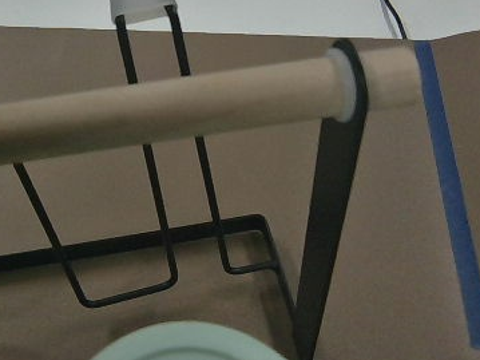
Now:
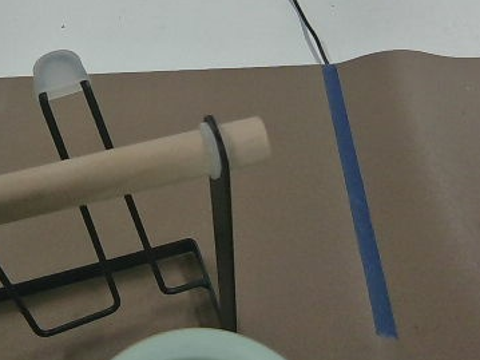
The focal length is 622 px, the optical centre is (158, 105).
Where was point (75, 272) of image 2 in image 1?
[130, 239]
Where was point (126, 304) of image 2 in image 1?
[182, 281]
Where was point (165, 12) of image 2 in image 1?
out of view
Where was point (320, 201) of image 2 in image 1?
[408, 188]
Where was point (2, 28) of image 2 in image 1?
out of view
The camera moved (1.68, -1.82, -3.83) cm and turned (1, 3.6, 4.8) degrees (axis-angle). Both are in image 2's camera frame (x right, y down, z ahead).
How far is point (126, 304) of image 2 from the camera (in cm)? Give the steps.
In image 1: (182, 281)
Lens distortion: small
Corrected for the turn = (182, 281) rotated by (-1, -3.6, -4.8) degrees = (158, 292)
Shift in x = 158 - 126 = 32 px
Pixels from centre = 158 - 158 = 0 px
Depth = (focal length × move right - pixels from centre × move ahead) / shift = (622 × 1.68 - 0 × (-3.83)) / 32 = (1044.96 - 0) / 32 = 1044.96 / 32 = 32.7 cm
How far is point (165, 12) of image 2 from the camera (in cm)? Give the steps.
In image 1: out of view, so can't triangulate
Depth ≈ 65.9 cm
